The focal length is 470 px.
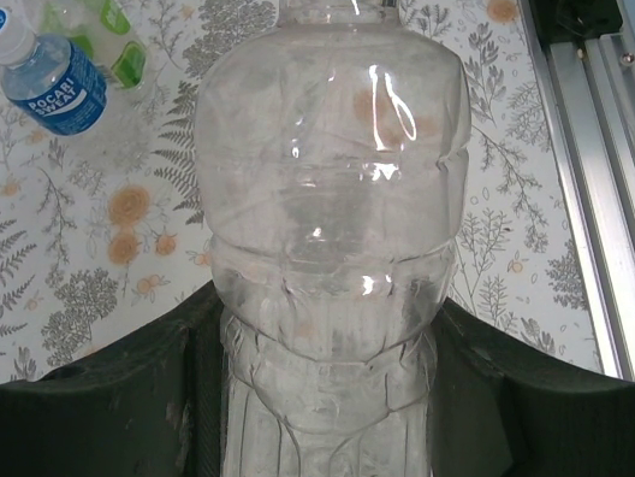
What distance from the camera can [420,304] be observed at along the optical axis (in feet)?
0.303

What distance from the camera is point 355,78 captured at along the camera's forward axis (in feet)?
0.282

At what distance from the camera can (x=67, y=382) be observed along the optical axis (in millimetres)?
69

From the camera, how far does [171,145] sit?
443mm

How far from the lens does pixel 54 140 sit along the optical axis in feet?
1.530

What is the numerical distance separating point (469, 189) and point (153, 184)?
0.279 meters

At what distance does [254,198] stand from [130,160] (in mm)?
396

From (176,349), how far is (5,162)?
1.585 feet

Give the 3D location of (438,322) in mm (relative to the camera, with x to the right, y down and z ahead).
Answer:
(27, 19, 106)

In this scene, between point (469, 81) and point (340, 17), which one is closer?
point (340, 17)

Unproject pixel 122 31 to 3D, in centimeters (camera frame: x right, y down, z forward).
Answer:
(-17.3, -18.2, 40.9)

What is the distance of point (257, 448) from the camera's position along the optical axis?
10.1 centimetres

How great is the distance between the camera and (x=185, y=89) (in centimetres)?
46.3

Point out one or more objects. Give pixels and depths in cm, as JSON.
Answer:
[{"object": "blue-label bottle", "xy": [54, 83], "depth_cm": 33.3}, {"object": "green bottle", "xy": [94, 12], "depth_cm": 37.8}]

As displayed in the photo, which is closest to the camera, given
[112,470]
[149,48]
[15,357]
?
[112,470]

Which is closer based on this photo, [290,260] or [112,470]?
[112,470]

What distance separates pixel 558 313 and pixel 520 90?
19.6 centimetres

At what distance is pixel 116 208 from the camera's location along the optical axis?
0.428 metres
